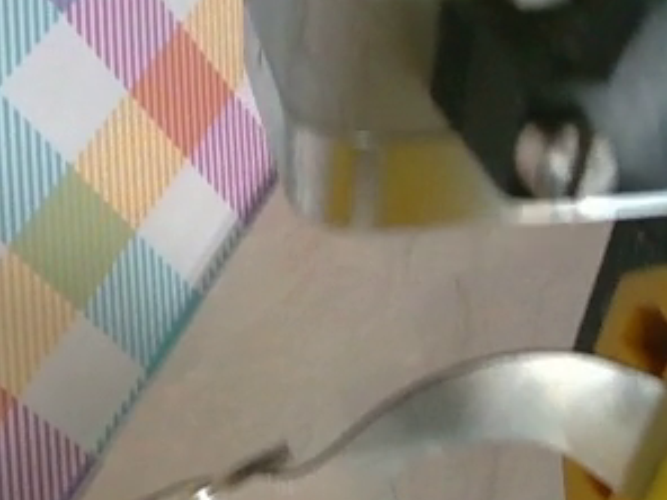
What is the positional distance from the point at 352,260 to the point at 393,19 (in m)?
0.675

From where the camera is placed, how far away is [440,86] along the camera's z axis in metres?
0.063

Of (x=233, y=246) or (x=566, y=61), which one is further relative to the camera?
(x=233, y=246)

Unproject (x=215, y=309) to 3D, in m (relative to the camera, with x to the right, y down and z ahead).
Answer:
(-0.106, 0.053, 0.784)

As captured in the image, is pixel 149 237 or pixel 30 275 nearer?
pixel 30 275

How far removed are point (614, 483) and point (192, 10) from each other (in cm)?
75.6

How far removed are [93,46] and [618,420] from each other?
2.272ft

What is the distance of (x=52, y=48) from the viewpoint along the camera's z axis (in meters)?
0.706

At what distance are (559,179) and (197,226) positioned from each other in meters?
0.790

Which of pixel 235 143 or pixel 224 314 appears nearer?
pixel 224 314

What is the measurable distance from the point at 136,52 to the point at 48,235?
18.1cm

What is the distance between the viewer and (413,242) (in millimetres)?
711

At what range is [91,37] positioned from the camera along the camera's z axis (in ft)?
2.399

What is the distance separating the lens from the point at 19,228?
69.4 centimetres

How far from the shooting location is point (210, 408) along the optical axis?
27.61 inches

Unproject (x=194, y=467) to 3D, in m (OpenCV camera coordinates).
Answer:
(-0.105, 0.164, 0.669)

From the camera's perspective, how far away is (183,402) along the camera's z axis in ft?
2.379

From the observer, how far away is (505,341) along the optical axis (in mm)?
604

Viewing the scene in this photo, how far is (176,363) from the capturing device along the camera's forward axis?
759 mm

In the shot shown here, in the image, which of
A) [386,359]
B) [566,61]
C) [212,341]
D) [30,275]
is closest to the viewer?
[566,61]

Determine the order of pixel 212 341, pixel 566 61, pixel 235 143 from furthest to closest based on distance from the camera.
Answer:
pixel 235 143 > pixel 212 341 > pixel 566 61

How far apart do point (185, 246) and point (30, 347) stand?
178mm

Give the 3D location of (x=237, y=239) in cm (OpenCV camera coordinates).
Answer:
(-9.5, -1.0, 86.3)
